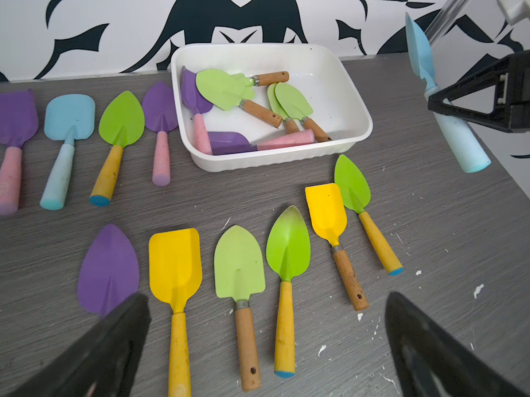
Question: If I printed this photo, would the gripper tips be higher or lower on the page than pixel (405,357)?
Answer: Higher

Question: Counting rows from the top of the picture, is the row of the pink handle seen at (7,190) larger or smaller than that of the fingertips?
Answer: Smaller

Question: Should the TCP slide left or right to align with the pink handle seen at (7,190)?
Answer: Left

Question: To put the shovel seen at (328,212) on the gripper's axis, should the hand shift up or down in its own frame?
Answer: Down

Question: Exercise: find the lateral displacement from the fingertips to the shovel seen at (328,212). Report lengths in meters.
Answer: Right by 0.116 metres

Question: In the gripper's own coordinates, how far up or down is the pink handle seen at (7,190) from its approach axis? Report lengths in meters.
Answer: Down by 0.081 metres

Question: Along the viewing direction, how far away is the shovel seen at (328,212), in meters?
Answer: ~0.422 metres

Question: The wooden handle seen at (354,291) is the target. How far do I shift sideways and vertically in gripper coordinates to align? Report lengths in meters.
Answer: Right by 0.136 metres and down by 0.218 metres

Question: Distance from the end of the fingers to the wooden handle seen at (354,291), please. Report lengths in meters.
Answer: ~0.313 metres

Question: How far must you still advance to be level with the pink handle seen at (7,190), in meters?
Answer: ~0.218 metres

